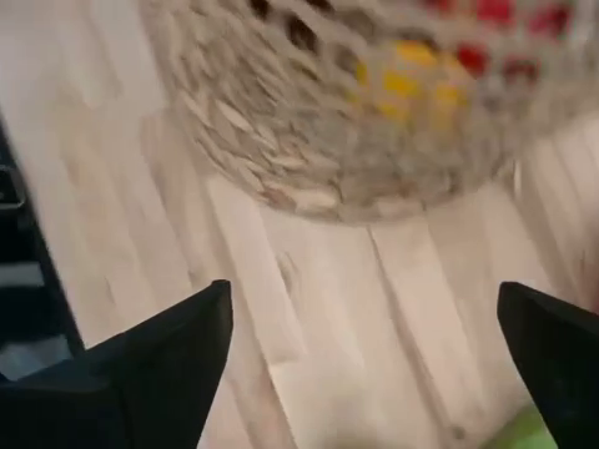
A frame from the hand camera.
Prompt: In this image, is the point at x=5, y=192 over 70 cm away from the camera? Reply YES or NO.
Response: NO

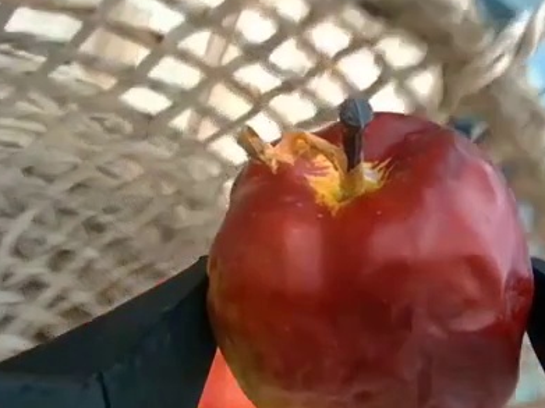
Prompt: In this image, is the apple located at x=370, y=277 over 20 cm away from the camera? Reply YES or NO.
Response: NO

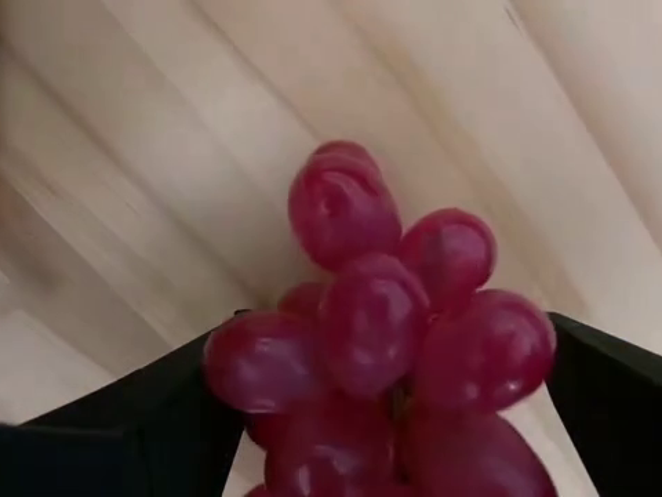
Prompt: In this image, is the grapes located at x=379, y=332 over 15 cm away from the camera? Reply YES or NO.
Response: NO

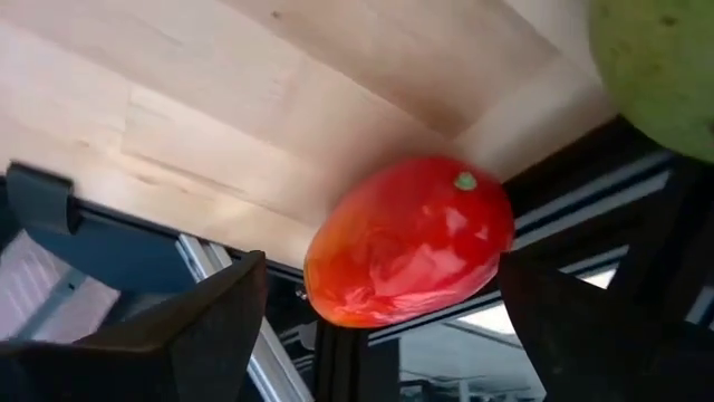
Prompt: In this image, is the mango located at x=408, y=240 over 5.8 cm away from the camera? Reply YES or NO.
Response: YES

